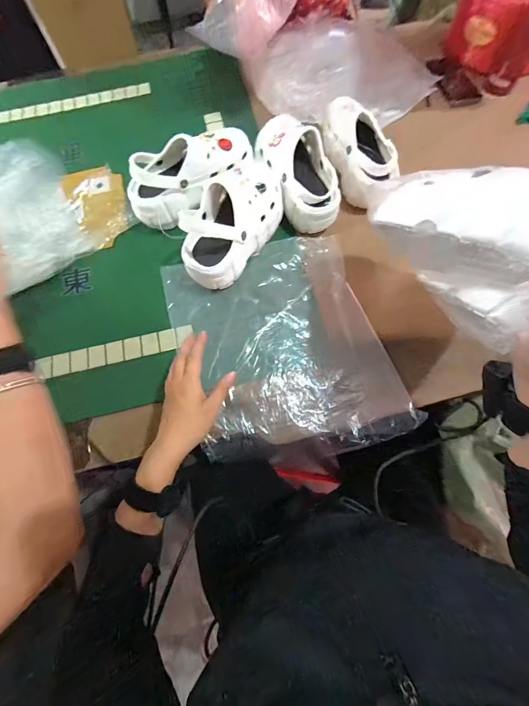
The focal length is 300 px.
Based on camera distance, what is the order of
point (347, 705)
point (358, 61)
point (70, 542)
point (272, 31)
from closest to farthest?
point (70, 542) < point (347, 705) < point (272, 31) < point (358, 61)

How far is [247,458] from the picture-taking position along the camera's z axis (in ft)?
1.564

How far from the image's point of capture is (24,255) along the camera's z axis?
516 mm

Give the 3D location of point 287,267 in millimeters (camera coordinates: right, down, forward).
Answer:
(43, -160, 555)

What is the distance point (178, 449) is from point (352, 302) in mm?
381

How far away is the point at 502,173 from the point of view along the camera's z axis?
29.6 cm

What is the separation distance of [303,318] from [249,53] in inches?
21.02

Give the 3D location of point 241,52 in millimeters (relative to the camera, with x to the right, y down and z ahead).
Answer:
(-46, -589, 585)

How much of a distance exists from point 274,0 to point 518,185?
1.765ft

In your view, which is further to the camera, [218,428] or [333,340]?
[333,340]

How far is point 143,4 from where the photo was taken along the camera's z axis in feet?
5.146

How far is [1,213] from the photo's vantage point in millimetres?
486

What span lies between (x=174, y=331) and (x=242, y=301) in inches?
5.17

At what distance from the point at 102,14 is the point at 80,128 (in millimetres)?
1186

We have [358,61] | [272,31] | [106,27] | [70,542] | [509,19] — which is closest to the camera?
[70,542]

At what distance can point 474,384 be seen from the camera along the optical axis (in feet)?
1.426

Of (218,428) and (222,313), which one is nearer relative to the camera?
(218,428)

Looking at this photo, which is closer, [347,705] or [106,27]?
[347,705]

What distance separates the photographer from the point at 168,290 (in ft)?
1.761

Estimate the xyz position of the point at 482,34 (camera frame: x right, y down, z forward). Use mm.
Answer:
(468, -684, 641)

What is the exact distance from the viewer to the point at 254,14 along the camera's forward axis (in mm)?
520

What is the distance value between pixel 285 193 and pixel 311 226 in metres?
0.077

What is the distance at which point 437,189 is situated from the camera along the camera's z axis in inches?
13.70
